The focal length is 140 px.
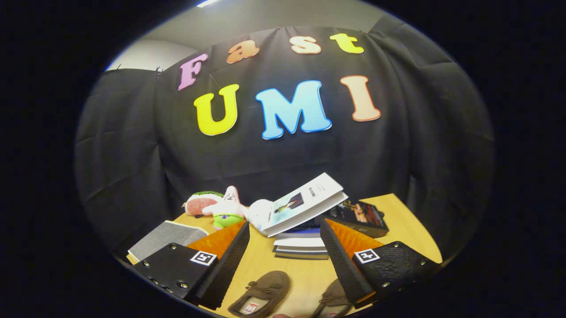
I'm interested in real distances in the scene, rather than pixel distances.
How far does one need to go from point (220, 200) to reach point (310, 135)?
0.55 metres

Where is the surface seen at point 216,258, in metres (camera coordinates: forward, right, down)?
(0.064, -0.045, 0.068)

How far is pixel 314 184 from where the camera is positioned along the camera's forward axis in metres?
0.42

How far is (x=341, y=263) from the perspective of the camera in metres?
0.07

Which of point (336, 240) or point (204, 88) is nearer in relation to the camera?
point (336, 240)

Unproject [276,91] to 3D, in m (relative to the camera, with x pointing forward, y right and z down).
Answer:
(0.669, -0.058, -0.443)

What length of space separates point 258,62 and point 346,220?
972 mm

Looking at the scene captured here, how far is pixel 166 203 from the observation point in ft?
2.67

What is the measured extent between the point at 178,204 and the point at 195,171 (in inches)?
17.53

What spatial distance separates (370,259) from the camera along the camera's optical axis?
5.8 cm

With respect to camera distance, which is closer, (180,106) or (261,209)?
(261,209)

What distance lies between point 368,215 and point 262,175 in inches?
21.96

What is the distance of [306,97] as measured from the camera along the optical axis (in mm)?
658

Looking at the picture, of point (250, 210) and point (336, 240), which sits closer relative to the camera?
point (336, 240)

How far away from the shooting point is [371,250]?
67 mm

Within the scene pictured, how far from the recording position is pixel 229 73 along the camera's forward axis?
0.67m

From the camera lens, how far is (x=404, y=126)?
1.999ft

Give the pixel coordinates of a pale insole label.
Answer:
[251, 307]

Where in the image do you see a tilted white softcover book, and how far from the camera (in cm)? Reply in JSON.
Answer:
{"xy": [304, 203], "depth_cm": 34.2}
